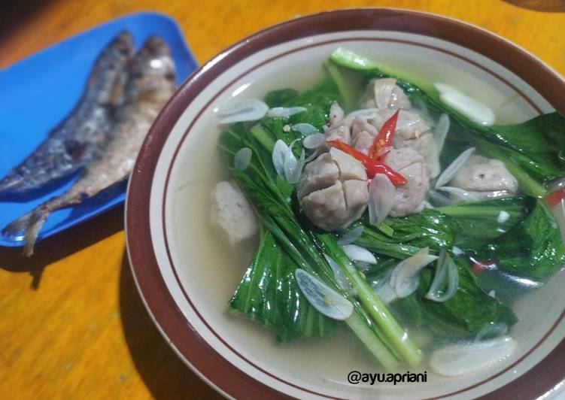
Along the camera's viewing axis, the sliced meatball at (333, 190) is 29.1 centimetres out.
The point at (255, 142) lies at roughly 34.6 centimetres from the camera.
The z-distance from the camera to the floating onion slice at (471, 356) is 27.9 centimetres.
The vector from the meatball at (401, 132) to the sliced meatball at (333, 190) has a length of 5.4 centimetres.
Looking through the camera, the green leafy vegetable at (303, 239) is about 30.8 centimetres away.
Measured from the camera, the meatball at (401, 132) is 32.3 centimetres away.
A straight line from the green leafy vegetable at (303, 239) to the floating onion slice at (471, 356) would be 8.6 centimetres long.
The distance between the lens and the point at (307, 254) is 30.6 centimetres.
